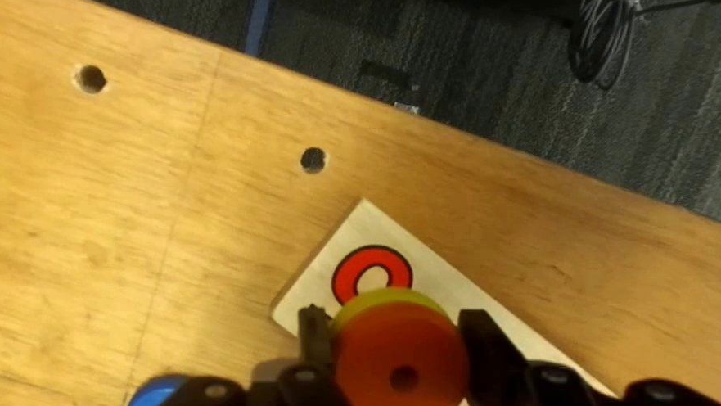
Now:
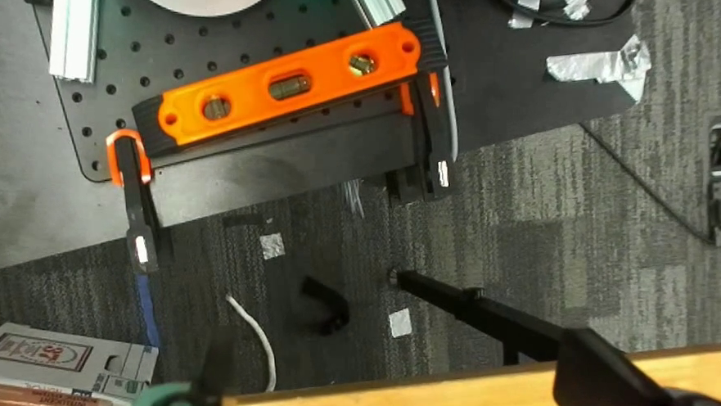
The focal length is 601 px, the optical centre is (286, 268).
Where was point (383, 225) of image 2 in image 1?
[540, 151]
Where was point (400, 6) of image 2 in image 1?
out of view
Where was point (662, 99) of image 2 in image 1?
out of view
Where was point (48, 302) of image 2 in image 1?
hidden
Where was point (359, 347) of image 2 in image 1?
hidden
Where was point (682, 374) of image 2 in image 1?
out of view
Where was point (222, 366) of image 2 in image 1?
on the gripper
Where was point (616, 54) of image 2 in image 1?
out of view
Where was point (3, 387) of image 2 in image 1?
hidden
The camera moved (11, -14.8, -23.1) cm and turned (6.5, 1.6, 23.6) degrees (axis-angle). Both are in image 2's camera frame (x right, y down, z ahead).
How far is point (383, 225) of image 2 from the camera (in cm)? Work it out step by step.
Match in image 1: (540, 151)
Lens distortion: small
Corrected for the turn = (540, 151) rotated by (-6.5, -1.6, -23.6) degrees = (463, 135)
Parallax in y = 135 - 225 = -90 px
Pixels from centre = 135 - 268 = -133 px
Depth = (focal length * move down - pixels from centre * move ahead) / parallax = (601 * (-14.8) - (-133) * (-23.1)) / (-90) = (-8894.8 - 3072.3) / (-90) = -11967.1 / (-90) = 133.0 cm
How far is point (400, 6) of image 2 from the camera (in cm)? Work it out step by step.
Match in image 1: out of view, so can't triangulate
Depth by eye ~ 45.1 cm
